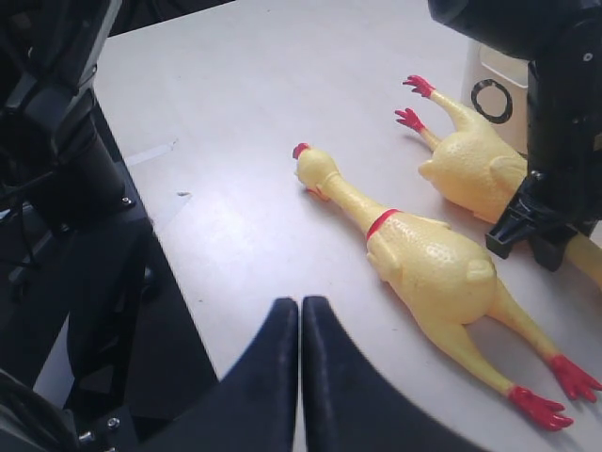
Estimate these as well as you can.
How far does point (x=522, y=65) lie from the point of view of this shot in cm?
51.0
Please report the distance between the lens and point (x=198, y=132). Answer in cm.
66.3
depth from camera for point (x=583, y=185)
Answer in cm.
36.0
I want the one farther from the camera, point (x=182, y=30) or point (x=166, y=400).
point (x=182, y=30)
What distance is point (x=166, y=185) from the camera at in cm?
59.2
For this image, is point (x=353, y=220) less than 40 centimetres away from the camera? Return a boolean.
false
Estimate the distance that separates point (x=198, y=132) and point (x=166, y=400). Answer in cm.
35.3
